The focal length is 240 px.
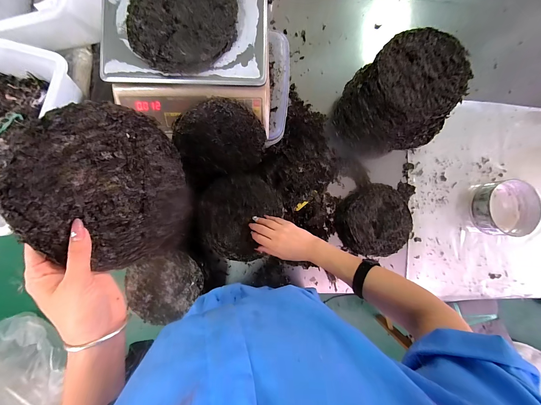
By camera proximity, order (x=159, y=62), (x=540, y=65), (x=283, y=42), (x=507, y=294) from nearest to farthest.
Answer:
1. (x=159, y=62)
2. (x=283, y=42)
3. (x=507, y=294)
4. (x=540, y=65)

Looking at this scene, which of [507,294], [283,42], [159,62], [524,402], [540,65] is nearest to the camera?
[524,402]

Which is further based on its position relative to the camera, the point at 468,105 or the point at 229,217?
the point at 468,105

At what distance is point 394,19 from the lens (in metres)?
0.816

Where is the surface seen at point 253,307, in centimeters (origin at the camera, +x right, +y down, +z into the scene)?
(-2.3, 14.2, 32.5)

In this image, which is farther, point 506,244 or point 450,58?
point 506,244

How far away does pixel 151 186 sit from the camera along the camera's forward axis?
0.327m

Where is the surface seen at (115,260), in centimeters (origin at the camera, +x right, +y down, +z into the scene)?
(-18.9, 7.1, 29.4)

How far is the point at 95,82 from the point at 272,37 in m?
0.445

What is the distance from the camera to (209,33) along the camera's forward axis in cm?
45.4

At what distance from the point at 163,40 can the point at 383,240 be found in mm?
736

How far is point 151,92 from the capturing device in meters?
0.490

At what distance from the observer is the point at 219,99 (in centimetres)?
47.3

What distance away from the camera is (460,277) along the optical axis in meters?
0.763

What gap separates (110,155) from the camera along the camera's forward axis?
0.279 meters

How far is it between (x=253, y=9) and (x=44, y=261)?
540 millimetres

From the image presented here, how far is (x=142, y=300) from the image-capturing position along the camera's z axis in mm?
603

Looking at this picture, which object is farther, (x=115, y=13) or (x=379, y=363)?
(x=115, y=13)

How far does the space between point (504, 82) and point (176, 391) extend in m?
1.251

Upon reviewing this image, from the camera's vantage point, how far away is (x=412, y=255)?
77.3cm

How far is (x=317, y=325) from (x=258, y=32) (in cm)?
53.2

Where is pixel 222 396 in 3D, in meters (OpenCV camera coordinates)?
(-0.040, 0.163, 0.202)

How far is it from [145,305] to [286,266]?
1.287 feet
